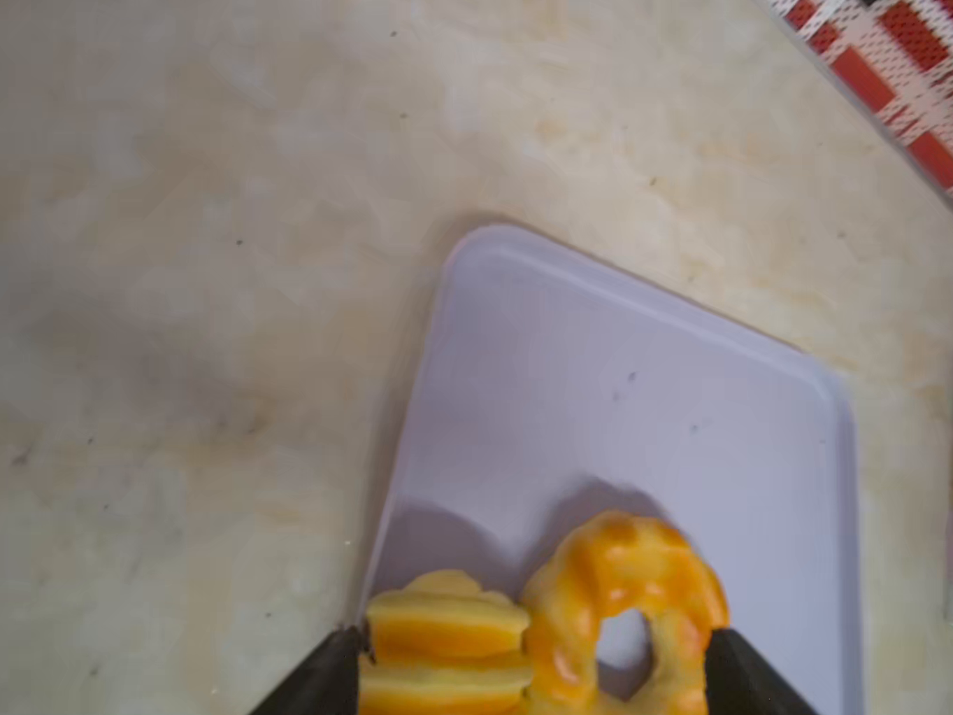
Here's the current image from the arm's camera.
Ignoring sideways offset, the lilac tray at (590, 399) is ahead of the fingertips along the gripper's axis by 144 millimeters.
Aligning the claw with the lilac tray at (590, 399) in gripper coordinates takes 31 millimeters right and 20 millimeters down.
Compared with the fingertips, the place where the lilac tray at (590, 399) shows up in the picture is higher.
